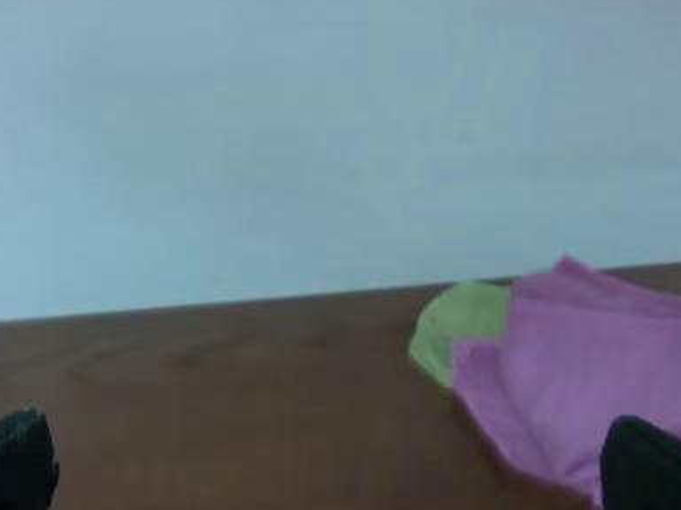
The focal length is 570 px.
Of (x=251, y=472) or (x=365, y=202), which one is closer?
(x=251, y=472)

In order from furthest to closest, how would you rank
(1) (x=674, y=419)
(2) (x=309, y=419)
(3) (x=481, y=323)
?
(3) (x=481, y=323), (2) (x=309, y=419), (1) (x=674, y=419)

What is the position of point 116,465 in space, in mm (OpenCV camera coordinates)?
(-176, 166, 441)

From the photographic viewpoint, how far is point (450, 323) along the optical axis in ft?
1.708

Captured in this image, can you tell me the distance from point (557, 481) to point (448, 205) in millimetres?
328

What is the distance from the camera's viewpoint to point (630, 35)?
1.931 ft

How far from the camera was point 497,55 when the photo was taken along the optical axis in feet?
1.926

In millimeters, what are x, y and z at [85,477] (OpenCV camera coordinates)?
(-197, 172, 432)

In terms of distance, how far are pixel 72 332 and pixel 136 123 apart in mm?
239

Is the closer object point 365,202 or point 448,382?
point 448,382

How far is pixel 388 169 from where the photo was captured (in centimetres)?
62.6

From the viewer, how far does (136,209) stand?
2.043 ft

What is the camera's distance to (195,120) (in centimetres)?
58.8

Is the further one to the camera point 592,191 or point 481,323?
point 592,191

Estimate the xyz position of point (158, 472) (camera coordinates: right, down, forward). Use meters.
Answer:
(-0.140, 0.167, 0.433)

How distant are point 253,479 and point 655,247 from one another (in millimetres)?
540

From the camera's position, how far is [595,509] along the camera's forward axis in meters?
0.382

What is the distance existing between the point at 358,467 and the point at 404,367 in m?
0.123

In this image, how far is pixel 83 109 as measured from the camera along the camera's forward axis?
22.64 inches

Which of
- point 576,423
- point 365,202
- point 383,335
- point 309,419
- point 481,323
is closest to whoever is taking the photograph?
point 576,423

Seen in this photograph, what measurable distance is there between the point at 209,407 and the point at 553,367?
289 millimetres

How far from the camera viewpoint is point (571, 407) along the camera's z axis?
1.403 feet

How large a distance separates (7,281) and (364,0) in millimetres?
507
